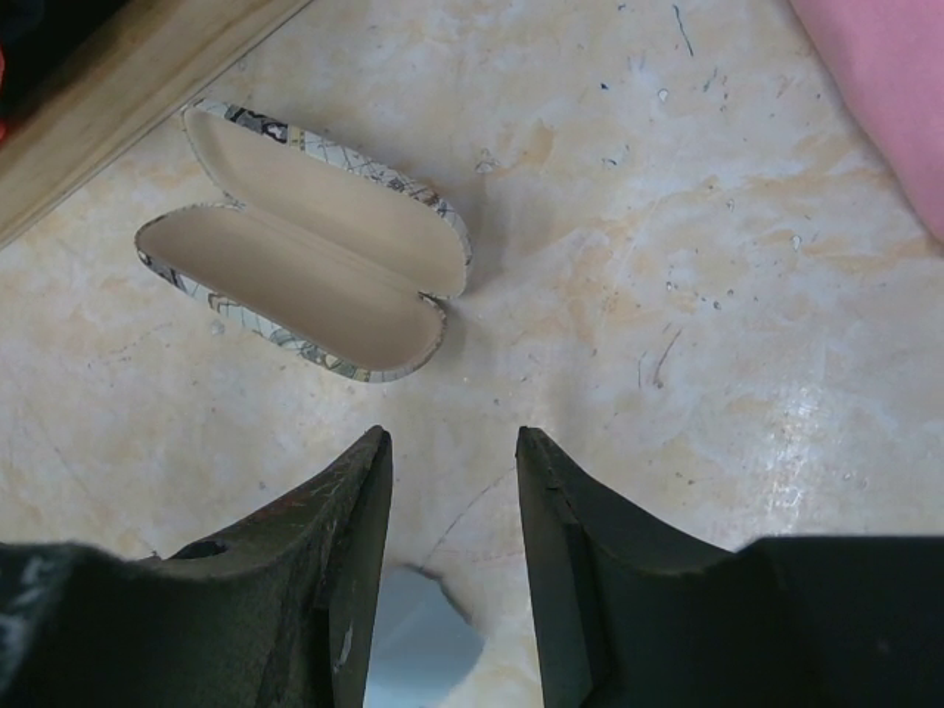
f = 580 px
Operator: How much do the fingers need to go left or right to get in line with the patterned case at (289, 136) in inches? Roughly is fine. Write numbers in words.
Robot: Three inches left.
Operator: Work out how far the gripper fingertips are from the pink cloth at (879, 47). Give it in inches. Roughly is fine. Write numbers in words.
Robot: Eight inches.
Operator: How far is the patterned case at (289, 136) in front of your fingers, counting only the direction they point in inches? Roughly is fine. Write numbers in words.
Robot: Six inches.
